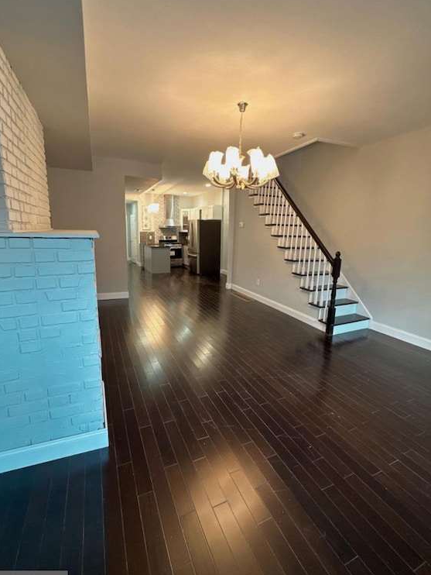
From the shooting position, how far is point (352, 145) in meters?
3.95

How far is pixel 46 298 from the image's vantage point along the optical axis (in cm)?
153

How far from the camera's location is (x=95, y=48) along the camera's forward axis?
1800 millimetres

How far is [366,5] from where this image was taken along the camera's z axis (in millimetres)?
1478

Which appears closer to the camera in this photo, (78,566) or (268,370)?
(78,566)

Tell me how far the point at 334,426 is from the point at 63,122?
3859mm

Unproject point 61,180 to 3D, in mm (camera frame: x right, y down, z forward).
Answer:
(-2874, -2011, 4723)

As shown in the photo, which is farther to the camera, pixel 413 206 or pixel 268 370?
pixel 413 206

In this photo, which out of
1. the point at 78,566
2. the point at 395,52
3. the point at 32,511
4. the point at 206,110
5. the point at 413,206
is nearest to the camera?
the point at 78,566

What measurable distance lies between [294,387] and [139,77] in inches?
125

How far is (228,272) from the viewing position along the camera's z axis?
658 centimetres

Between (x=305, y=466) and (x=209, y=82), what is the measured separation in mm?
3092

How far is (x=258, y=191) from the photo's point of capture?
5373mm

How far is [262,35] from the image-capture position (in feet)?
5.59

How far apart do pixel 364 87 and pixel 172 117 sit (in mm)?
1981

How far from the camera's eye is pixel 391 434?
2.08m

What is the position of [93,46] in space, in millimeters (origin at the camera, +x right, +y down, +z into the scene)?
(-881, -1733, 1783)

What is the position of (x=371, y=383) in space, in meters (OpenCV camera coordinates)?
(1.56, 0.96, 2.74)

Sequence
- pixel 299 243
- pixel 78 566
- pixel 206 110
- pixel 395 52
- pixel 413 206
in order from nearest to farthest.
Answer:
pixel 78 566, pixel 395 52, pixel 206 110, pixel 413 206, pixel 299 243

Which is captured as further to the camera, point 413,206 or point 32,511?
point 413,206

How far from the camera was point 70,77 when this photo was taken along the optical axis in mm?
1905

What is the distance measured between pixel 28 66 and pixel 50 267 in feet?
4.88

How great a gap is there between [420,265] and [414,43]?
8.51 feet
